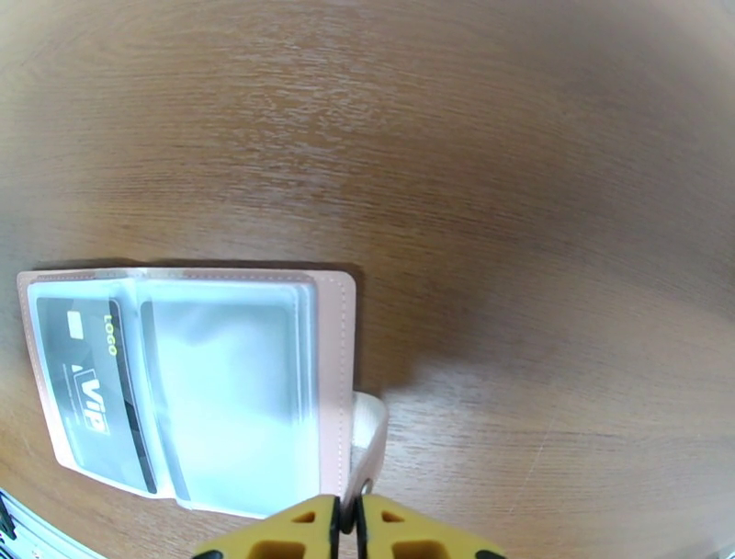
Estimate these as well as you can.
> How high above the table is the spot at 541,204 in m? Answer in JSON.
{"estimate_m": 0.000}
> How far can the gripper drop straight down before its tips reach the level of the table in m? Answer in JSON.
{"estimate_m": 0.045}
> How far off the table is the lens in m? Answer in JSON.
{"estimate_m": 0.121}
